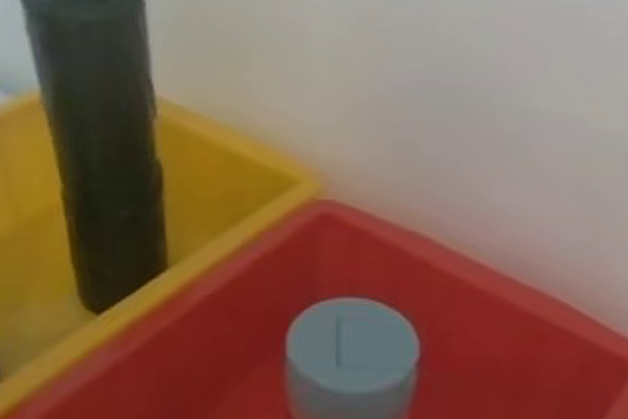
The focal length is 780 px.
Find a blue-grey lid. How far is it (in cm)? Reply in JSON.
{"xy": [352, 346], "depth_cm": 28.3}
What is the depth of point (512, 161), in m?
0.353
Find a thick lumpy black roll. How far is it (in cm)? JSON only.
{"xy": [83, 18], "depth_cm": 28.9}
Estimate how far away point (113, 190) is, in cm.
34.4
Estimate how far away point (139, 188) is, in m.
0.351
